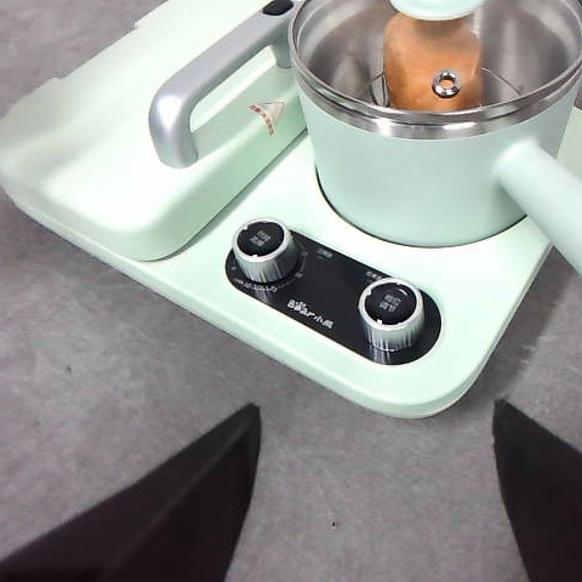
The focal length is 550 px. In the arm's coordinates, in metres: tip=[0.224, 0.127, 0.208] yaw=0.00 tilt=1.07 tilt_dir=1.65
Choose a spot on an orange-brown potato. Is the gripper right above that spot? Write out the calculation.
Orange-brown potato: pixel (427, 58)
Going straight down, the gripper lands: below the picture
Gap right in the picture ≈ 0.021 m
Gap up in the picture ≈ 0.221 m
Picture right, in the arm's axes = (cos(yaw), sin(yaw)) = (cos(0.00), sin(0.00)) = (1.000, 0.000)
Picture up, in the arm's axes = (-sin(yaw), cos(yaw)) = (0.000, 1.000)
Move = gap right × picture right + gap up × picture up = 0.021 × (1.000, 0.000) + 0.221 × (0.000, 1.000) = (0.021, 0.221) m
New position = tip + move = (0.224, 0.127) + (0.021, 0.221) = (0.245, 0.348) m
Distance to move = √(0.021² + 0.221²) = 0.222 m
Lined up (within 0.02 m)? 0.222 ≥ 0.02, so no
